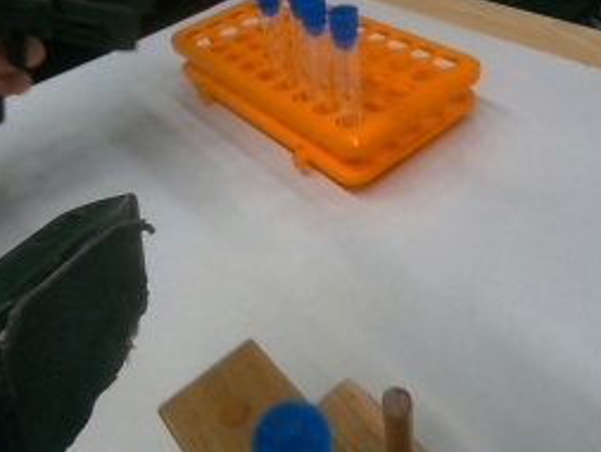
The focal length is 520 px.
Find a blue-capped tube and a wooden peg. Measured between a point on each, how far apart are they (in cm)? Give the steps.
Blue-capped tube: pixel (290, 438), depth ≈ 10.3 cm
Wooden peg: pixel (397, 424), depth ≈ 15.8 cm
Difference in the image plane ≈ 3.6 cm
Depth difference = 15.8 - 10.3 = 5.5 cm
Distance = sqrt(difference in the image plane^2 + depth difference^2) = sqrt(3.6^2 + 5.5^2) = 6.6 cm
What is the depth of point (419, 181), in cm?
33.7
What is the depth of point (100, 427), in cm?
24.2
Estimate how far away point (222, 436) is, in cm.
14.5
